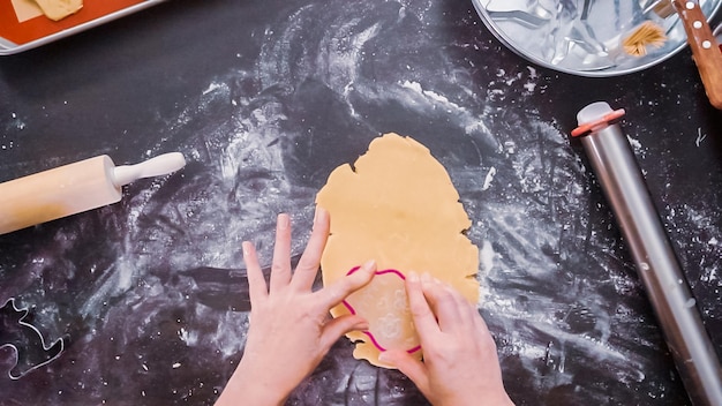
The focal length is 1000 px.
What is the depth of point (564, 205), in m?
0.95
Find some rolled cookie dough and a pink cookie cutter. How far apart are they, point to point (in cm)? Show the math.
Rolled cookie dough: at (395, 233), depth ≈ 93.9 cm
Pink cookie cutter: at (354, 310), depth ≈ 93.5 cm
Offset across the image ≈ 8.2 cm
Depth offset = 93.9 - 93.5 = 0.4 cm
Straight-line distance = √(offset across the image² + depth offset²) = √(8.2² + 0.4²) = 8.2 cm
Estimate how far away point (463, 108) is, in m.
0.95
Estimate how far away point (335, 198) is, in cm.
94.9
